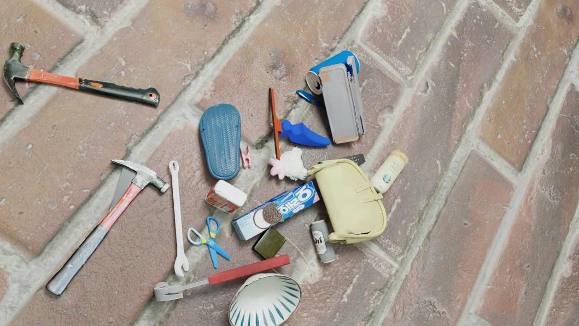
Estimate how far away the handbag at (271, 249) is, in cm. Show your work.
Edges: (258, 237), (312, 276)
True span parallel to the image plane ≈ 17.0 cm
Span in pixels = √((312 - 258)² + (276 - 237)²) = 67 px
Focal length ≈ 420 px
Depth = focal length · true span / span in pixels = 420 · 17.0 / 67 = 106.6 cm
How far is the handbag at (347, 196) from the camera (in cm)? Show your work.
Edges: (337, 158), (363, 241)
True span parallel to the image plane ≈ 22.4 cm
Span in pixels = √((363 - 337)² + (241 - 158)²) = 87 px
Depth = focal length · true span / span in pixels = 420 · 22.4 / 87 = 108.1 cm
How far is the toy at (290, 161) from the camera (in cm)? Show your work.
Edges: (270, 170), (307, 170)
True span parallel to the image plane ≈ 9.8 cm
Span in pixels = 307 - 270 = 37 px
Depth = focal length · true span / span in pixels = 420 · 9.8 / 37 = 111.2 cm
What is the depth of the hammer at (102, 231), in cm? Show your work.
Edges: (46, 288), (158, 177)
True span parallel to the image plane ≈ 35.3 cm
Span in pixels = √((158 - 46)² + (288 - 177)²) = 158 px
Depth = focal length · true span / span in pixels = 420 · 35.3 / 158 = 93.8 cm
